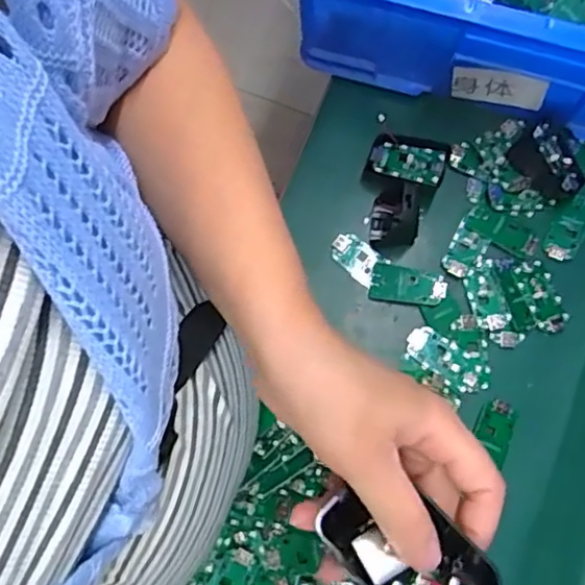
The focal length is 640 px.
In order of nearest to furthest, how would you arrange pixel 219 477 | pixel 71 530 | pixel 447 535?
pixel 71 530
pixel 447 535
pixel 219 477

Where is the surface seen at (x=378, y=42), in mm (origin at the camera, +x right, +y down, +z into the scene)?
(74, -215, 540)

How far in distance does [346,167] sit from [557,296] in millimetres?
218

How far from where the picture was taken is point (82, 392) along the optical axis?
0.214 m

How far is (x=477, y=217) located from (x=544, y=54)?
5.96 inches

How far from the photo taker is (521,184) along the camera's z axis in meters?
0.569

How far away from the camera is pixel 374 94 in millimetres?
603

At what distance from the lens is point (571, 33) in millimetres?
456

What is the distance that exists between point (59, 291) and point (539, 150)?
477 mm

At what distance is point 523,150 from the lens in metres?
0.560

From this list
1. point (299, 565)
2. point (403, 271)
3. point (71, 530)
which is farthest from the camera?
point (403, 271)

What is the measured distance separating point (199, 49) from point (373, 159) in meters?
0.280

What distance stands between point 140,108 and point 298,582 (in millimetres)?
374

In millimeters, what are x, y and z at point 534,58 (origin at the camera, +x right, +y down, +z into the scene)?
(184, -178, 478)

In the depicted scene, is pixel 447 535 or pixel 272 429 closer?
pixel 447 535

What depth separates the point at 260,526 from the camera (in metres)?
0.513

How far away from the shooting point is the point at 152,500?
0.291 m

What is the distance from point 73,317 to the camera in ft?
0.640

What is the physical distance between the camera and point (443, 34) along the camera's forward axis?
48.6 centimetres

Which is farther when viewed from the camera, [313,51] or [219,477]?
[313,51]

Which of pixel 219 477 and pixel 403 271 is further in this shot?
pixel 403 271

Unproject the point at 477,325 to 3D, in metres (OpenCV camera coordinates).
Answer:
(0.159, 0.028, 0.549)

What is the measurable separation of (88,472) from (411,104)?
47.8 cm
